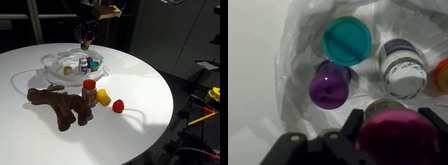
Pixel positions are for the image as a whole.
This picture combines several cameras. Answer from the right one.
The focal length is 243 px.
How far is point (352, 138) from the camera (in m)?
0.14
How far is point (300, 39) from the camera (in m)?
0.22
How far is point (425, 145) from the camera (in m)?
0.14
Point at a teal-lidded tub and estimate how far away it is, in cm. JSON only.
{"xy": [348, 40], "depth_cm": 25.1}
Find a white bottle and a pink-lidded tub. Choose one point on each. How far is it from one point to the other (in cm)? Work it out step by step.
White bottle: pixel (403, 72), depth ≈ 22.9 cm
Pink-lidded tub: pixel (398, 141), depth ≈ 13.8 cm
Gap in the image plane ≈ 5.1 cm
Depth gap = 22.9 − 13.8 = 9.1 cm
Straight-line distance = √(gap in the image plane² + depth gap²) = √(5.1² + 9.1²) = 10.4 cm
